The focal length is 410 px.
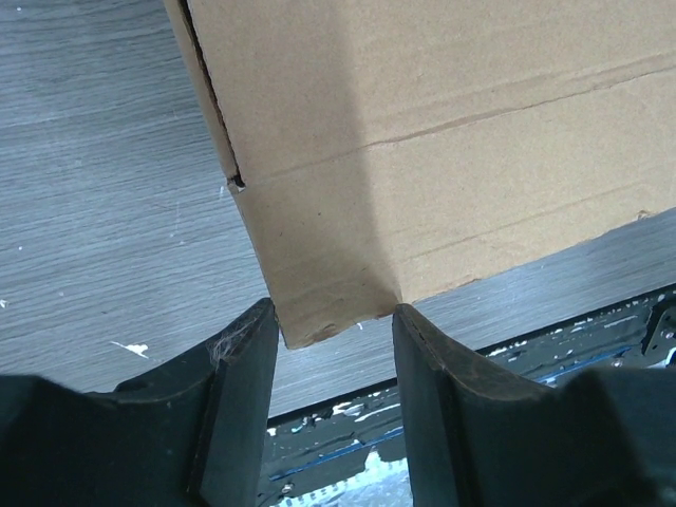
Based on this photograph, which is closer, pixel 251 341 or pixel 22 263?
pixel 251 341

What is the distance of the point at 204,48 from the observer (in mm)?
94

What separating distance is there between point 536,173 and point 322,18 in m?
0.09

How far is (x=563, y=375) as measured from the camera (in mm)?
407

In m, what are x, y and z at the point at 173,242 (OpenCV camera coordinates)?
(-0.087, -0.007, 0.217)

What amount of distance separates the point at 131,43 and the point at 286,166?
0.11 metres

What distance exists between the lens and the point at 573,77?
0.13 metres

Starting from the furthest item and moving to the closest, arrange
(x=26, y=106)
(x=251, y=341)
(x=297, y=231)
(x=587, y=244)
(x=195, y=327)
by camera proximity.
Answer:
(x=587, y=244) → (x=195, y=327) → (x=26, y=106) → (x=297, y=231) → (x=251, y=341)

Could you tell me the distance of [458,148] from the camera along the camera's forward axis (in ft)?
0.42

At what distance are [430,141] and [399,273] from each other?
0.148 ft

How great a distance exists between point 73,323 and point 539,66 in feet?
0.81

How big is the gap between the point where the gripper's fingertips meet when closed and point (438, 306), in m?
0.17

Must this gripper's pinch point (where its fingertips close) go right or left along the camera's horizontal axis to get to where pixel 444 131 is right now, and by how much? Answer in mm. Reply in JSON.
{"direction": "right", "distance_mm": 34}

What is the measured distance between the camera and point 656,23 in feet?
0.43

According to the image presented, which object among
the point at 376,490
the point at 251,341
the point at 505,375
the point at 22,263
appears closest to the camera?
the point at 505,375

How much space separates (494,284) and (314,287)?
0.706 ft

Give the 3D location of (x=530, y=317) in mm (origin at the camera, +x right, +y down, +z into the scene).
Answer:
(161, 52, 345)

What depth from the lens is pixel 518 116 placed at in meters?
0.13

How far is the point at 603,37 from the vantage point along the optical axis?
127 millimetres

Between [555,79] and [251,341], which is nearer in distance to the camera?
[251,341]

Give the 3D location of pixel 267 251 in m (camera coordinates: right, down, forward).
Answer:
(-0.021, -0.001, 0.124)

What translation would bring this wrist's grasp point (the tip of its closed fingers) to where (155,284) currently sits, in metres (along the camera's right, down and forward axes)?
(-0.098, -0.001, 0.076)

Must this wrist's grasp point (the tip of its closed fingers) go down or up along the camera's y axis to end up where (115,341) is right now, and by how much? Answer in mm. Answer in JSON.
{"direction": "down", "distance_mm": 33}

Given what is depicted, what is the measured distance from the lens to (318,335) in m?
0.14

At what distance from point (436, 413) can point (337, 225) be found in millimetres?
64

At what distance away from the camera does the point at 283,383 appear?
11.67 inches

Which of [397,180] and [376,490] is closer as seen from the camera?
[397,180]
